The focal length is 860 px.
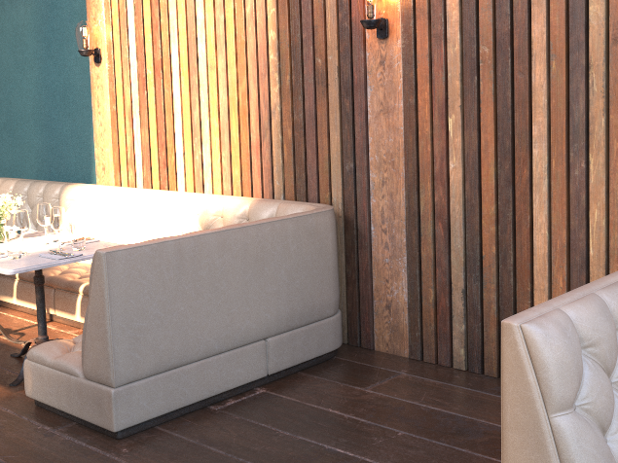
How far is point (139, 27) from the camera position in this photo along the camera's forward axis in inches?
241

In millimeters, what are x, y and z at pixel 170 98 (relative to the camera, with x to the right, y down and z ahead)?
(-971, -934, 5999)

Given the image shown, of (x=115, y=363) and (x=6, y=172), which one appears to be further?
(x=6, y=172)

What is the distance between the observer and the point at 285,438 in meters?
3.85

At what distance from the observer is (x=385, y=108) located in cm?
476

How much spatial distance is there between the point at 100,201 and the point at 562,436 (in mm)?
4622

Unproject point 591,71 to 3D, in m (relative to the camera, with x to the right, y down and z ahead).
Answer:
(1.30, -0.74, 3.93)

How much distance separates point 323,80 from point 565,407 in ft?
9.96

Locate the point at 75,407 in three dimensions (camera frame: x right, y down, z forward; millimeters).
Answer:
(-1078, 807, 4027)

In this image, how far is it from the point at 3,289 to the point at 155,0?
7.82 feet

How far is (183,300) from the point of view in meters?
4.06

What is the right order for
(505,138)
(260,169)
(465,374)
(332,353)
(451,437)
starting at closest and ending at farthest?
(451,437), (505,138), (465,374), (332,353), (260,169)

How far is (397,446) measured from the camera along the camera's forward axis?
3.72 metres

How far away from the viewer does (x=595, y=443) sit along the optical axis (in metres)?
2.40

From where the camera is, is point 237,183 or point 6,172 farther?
point 6,172

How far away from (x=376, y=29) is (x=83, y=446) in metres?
2.63

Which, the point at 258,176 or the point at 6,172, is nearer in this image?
the point at 258,176

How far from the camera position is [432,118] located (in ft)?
15.0

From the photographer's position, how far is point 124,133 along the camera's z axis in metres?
6.42

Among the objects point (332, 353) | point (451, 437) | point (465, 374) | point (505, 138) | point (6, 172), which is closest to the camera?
point (451, 437)

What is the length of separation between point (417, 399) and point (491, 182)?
1.14 m

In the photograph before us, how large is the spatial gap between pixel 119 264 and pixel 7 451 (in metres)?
0.94

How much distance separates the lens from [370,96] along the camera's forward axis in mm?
4826
